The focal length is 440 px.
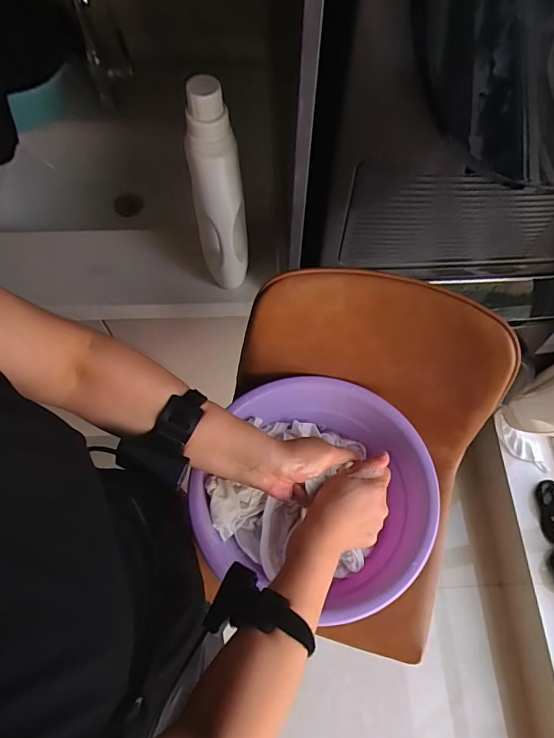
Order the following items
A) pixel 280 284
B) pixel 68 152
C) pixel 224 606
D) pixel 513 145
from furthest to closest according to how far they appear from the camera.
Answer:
pixel 513 145
pixel 68 152
pixel 280 284
pixel 224 606

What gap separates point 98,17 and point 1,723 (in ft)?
3.393

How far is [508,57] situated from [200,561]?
3.747ft

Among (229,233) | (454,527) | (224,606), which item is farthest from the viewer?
(454,527)

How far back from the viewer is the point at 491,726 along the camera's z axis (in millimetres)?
1100

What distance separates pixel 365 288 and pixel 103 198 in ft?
2.687

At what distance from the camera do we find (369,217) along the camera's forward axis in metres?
0.689

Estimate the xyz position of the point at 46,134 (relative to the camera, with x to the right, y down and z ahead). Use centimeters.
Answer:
(-48.4, -47.6, 100.6)

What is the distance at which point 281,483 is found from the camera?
45.6 cm

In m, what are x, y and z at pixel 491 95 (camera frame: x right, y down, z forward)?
(0.490, -0.606, 1.108)

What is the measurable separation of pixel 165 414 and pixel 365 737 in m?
1.247

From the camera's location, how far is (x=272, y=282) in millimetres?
520

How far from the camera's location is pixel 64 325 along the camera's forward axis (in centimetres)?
39.9

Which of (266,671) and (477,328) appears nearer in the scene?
(266,671)

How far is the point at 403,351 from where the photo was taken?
55.1 cm

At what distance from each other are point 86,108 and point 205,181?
490 mm

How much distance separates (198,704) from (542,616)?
1.262 m

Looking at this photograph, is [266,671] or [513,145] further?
[513,145]

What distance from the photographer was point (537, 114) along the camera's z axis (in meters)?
1.063

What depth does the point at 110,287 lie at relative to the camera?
2.659ft

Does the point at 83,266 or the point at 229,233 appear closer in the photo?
the point at 229,233

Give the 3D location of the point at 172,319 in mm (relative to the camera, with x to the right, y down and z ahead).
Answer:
(-198, -83, 849)

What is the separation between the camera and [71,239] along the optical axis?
835 millimetres
